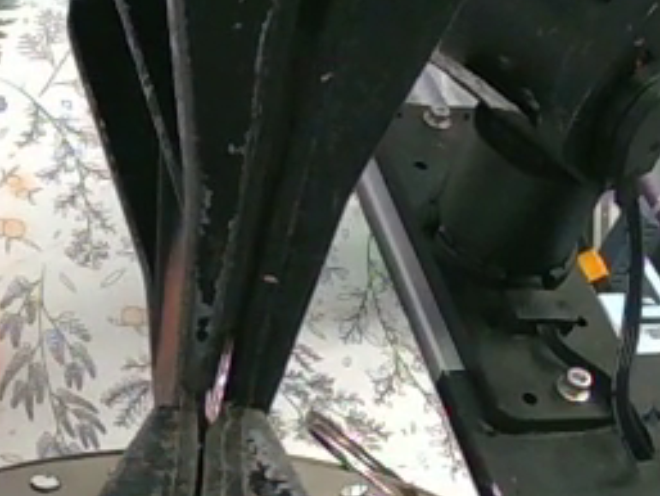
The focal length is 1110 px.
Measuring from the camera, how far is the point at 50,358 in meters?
0.399

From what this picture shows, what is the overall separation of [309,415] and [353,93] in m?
0.284

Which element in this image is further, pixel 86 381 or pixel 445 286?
pixel 445 286

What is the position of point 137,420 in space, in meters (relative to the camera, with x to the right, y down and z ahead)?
(-0.069, 0.062, 0.389)

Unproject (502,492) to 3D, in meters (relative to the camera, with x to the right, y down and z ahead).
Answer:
(0.061, 0.089, 0.405)

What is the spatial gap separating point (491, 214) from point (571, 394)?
0.261ft

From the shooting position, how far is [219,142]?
0.137m

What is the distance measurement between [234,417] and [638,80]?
0.966 ft

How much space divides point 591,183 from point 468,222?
0.200ft

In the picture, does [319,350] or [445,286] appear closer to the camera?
[319,350]

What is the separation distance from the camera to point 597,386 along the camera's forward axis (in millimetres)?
445

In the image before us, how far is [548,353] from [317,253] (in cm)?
32.3

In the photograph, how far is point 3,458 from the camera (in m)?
0.362

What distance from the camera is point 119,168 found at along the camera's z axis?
170 millimetres

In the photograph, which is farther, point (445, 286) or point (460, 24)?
point (445, 286)

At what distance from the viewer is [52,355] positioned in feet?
1.312

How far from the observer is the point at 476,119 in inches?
17.92

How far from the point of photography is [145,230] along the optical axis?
0.548ft

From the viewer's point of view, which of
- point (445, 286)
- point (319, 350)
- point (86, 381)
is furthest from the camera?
point (445, 286)

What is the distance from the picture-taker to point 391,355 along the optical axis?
44.5 centimetres

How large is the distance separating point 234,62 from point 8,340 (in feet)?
0.962

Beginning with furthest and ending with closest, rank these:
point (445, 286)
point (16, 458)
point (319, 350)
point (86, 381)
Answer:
point (445, 286), point (319, 350), point (86, 381), point (16, 458)

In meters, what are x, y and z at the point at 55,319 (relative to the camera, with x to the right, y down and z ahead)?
(-0.105, 0.027, 0.413)
